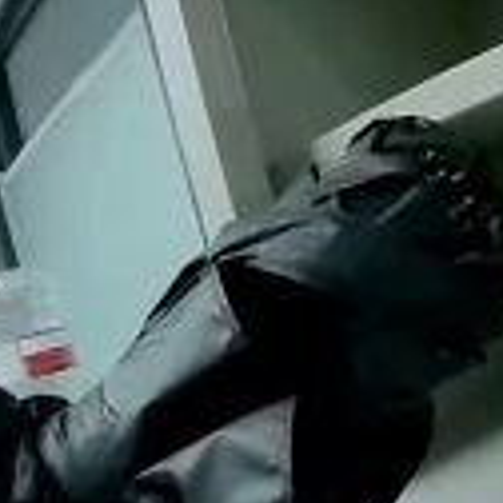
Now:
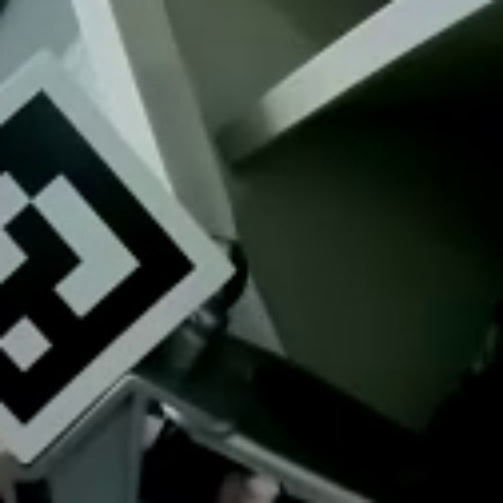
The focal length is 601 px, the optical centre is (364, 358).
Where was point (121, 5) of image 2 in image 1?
[202, 55]
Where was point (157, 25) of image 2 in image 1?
[230, 74]
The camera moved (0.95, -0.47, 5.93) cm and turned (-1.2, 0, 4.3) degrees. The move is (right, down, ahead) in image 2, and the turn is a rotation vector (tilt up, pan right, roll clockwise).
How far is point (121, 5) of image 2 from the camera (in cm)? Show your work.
Match in image 1: (202, 55)
Lens distortion: too large to triangulate
Depth ≈ 24.2 cm
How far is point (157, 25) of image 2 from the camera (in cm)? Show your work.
Match in image 1: (230, 74)
Lens distortion: too large to triangulate
Depth ≈ 25.1 cm
